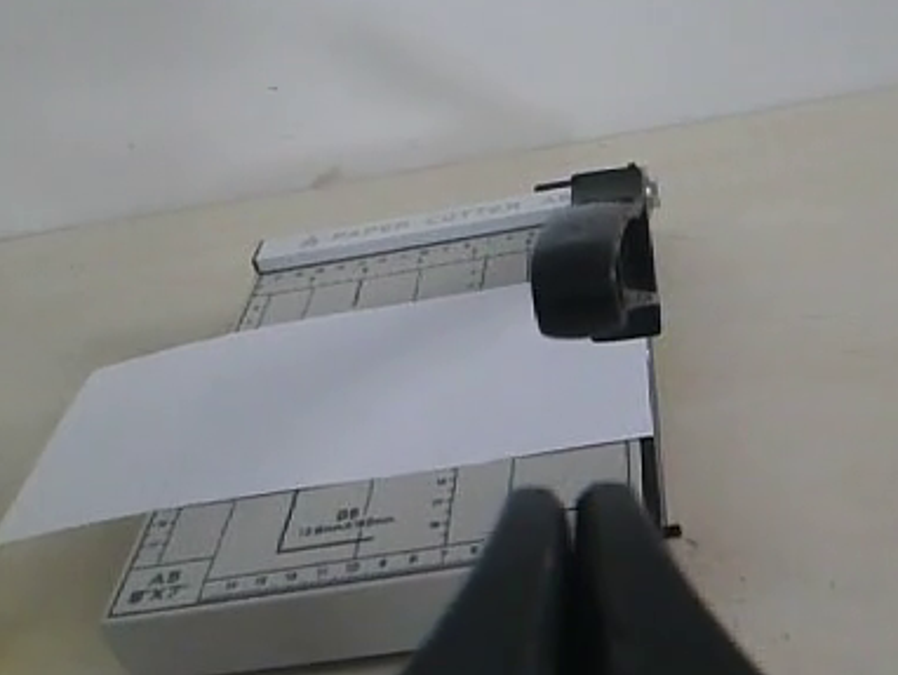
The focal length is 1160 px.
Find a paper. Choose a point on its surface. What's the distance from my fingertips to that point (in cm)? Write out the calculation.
Where the fingertips would meet: pixel (569, 565), depth ≈ 12.0 cm
Paper: pixel (450, 379), depth ≈ 44.9 cm
Ahead = object depth - fingertip depth = 44.9 - 12.0 = 32.9 cm
Right of the fingertips ≈ -4.8 cm
Down from the fingertips ≈ 1.5 cm
Straight-line distance = sqrt(ahead^2 + right^2 + down^2) = sqrt(32.9^2 + (-4.8)^2 + 1.5^2) = 33.3 cm
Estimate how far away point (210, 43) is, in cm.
65.9
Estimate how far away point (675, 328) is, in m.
0.51
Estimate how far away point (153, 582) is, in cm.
38.9
